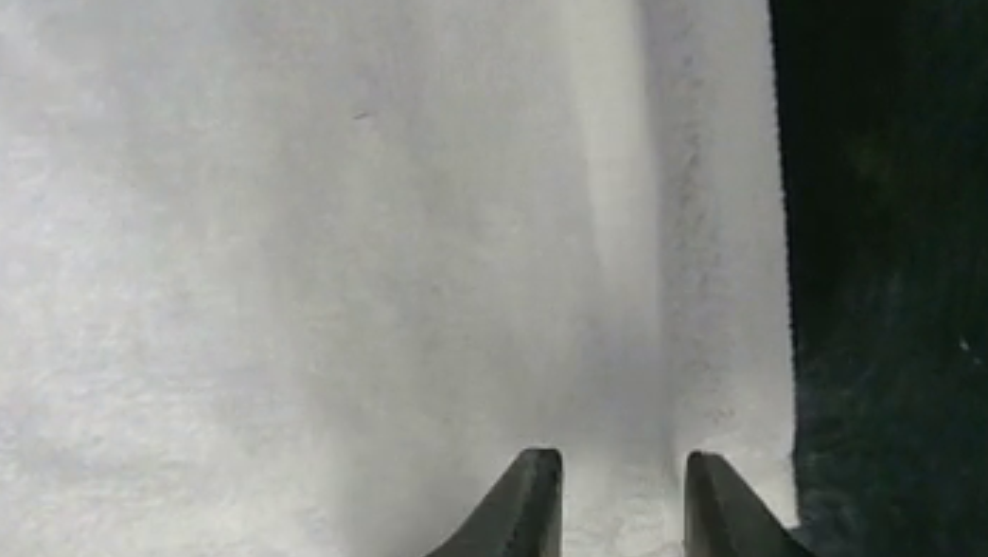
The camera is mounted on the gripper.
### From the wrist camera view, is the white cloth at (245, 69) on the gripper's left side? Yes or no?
Yes.

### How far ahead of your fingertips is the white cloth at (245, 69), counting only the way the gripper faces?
The white cloth at (245, 69) is 0.034 m ahead.

